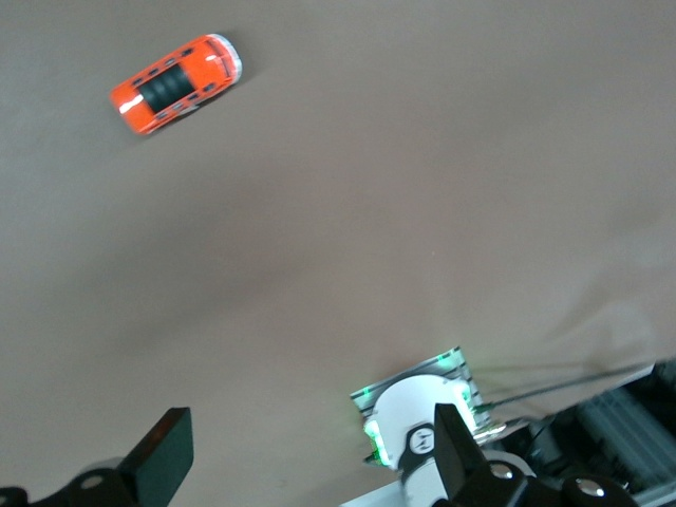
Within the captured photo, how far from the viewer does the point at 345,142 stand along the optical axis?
18.87 inches

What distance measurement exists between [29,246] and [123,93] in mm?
241

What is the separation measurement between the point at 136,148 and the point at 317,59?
0.221 metres

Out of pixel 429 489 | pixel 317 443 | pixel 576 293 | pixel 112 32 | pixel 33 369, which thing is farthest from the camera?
pixel 317 443

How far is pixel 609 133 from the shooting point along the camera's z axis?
0.520 metres

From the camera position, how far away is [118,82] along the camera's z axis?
1.379 feet

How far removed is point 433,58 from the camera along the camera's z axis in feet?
1.476

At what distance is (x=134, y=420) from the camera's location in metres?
0.631

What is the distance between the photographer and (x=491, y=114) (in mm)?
488

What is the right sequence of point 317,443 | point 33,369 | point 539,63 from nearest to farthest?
point 539,63 < point 33,369 < point 317,443

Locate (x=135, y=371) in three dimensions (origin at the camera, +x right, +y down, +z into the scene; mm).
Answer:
(-297, 164, 588)

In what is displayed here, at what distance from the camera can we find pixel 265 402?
653mm

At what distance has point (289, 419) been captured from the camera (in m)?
0.678

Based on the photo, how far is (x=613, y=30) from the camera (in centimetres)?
46.1

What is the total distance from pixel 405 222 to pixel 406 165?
2.99 inches

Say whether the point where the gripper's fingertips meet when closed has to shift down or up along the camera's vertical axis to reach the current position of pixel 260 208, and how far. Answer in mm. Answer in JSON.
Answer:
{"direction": "up", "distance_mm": 123}

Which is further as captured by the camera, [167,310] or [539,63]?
[167,310]

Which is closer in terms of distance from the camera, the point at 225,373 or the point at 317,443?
the point at 225,373

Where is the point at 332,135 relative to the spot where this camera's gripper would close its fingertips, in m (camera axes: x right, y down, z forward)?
(0.000, -0.204, 0.310)

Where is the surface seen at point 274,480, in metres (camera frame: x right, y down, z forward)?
(-0.123, 0.406, 0.744)

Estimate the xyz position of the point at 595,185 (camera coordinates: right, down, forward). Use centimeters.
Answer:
(34.5, -9.9, 55.2)

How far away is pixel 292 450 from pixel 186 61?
62.1 cm

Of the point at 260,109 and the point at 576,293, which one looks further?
the point at 576,293

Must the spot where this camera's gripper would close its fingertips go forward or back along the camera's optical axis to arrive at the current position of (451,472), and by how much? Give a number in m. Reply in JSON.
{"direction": "back", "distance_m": 0.039}

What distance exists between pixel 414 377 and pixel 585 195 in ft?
1.212

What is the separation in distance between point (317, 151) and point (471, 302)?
0.326 meters

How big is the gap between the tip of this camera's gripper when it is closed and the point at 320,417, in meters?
0.561
